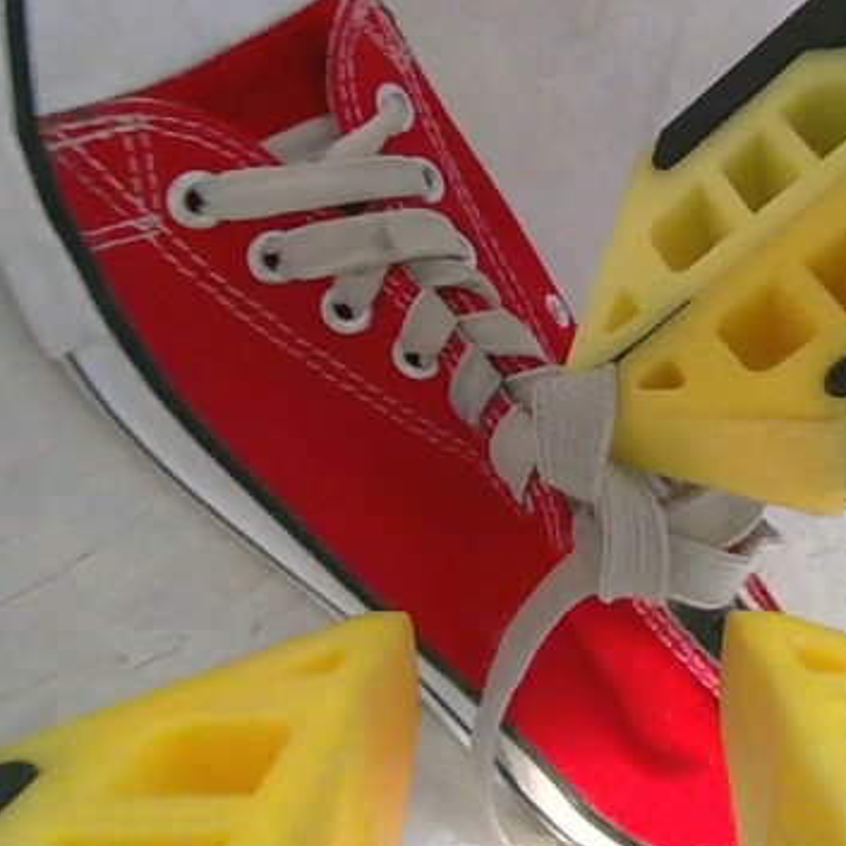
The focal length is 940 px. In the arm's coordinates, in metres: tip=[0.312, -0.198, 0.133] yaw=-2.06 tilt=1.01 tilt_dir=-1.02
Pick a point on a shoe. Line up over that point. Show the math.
Shoe: pixel (248, 226)
Going straight down, the gripper lands at: (184, 665)
Gap right in the image ≈ -0.011 m, ignoring height (the point only appears right of the landing spot because of the viewpoint)
Gap up in the image ≈ 0.072 m
Image right, in the arm's axes = (cos(yaw), sin(yaw)) = (cos(-2.06), sin(-2.06)) = (-0.470, -0.883)
Image up, in the arm's axes = (-sin(yaw), cos(yaw)) = (0.883, -0.470)
Move = gap right × image right + gap up × image up = -0.011 × (-0.470, -0.883) + 0.072 × (0.883, -0.470) = (0.069, -0.024) m
Target = tip + move = (0.312, -0.198) + (0.069, -0.024) = (0.381, -0.222) m
Distance to move = √(0.069² + (-0.024)²) = 0.073 m
Lined up before the move (within 0.02 m)? 0.073 ≥ 0.02, so no
